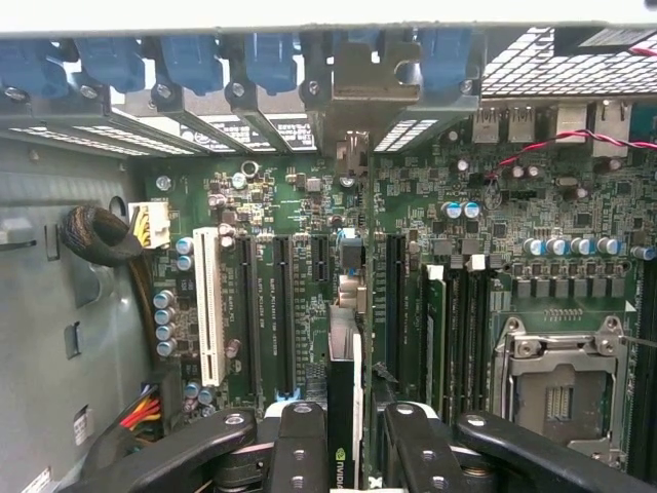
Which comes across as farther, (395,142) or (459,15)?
(395,142)

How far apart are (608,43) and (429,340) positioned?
163mm

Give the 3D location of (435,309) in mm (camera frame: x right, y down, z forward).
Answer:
(55, 30, 207)

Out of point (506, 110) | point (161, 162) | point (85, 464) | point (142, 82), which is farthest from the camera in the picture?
point (161, 162)

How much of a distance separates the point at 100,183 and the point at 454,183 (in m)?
0.18

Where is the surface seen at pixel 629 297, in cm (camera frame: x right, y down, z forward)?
(17.0, 2.6, 22.5)

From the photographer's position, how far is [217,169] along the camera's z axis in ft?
0.72

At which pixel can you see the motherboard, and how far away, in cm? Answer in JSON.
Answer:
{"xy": [513, 204], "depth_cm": 21.9}

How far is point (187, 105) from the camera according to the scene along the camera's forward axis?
0.367 feet

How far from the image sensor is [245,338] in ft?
0.75

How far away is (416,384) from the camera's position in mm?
231

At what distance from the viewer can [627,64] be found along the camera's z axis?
0.14 meters

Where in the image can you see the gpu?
(343, 411)

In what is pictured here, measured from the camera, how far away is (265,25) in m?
0.07

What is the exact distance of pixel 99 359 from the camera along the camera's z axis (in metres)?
0.19

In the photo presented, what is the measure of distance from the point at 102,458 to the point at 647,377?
0.29 meters

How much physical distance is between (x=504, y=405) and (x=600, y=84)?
0.17 m

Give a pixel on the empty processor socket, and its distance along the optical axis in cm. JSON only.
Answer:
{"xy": [559, 385], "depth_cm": 23.0}

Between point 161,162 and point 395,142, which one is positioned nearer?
point 395,142

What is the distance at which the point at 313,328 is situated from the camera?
0.23m
